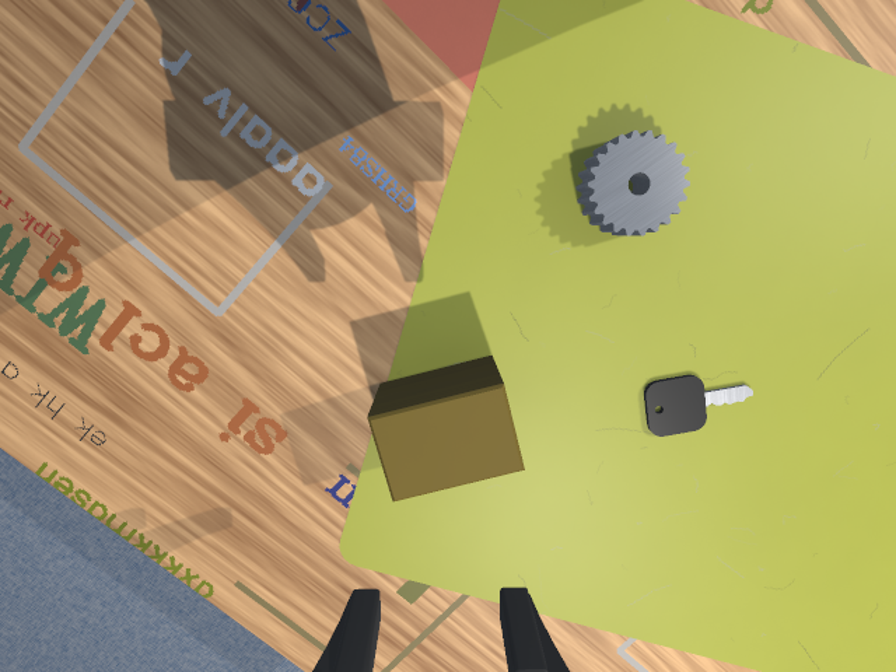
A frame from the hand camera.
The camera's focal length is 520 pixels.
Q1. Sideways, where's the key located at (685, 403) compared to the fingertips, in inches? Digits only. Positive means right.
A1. 4.6

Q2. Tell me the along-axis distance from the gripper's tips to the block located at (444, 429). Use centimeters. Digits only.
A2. 7.0

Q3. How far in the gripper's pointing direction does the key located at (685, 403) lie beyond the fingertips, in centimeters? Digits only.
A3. 11.4

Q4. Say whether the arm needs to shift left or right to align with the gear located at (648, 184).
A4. right

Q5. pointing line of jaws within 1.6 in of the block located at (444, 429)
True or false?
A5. true

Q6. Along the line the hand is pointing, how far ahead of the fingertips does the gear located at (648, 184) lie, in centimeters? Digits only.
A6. 9.8

